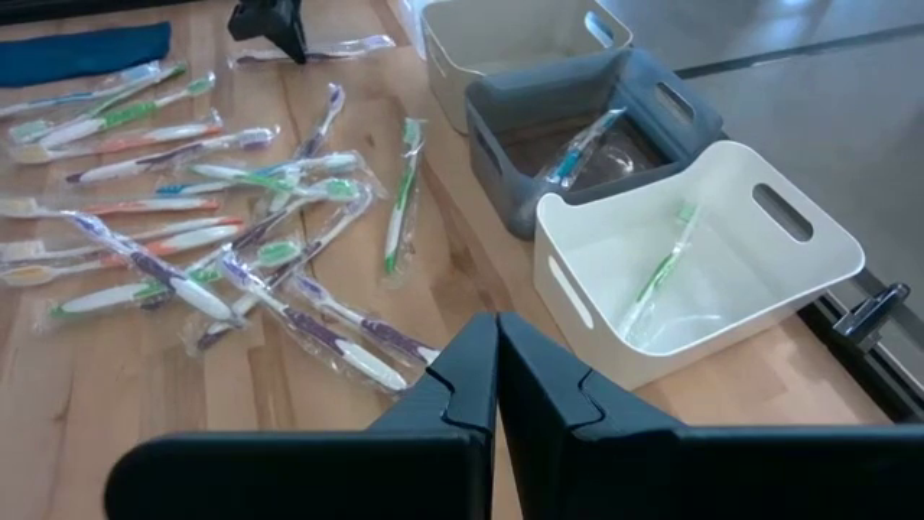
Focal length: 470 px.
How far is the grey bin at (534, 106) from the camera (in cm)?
43.0
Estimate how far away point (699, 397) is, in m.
0.331
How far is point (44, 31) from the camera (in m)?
0.602
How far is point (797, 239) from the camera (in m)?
0.358
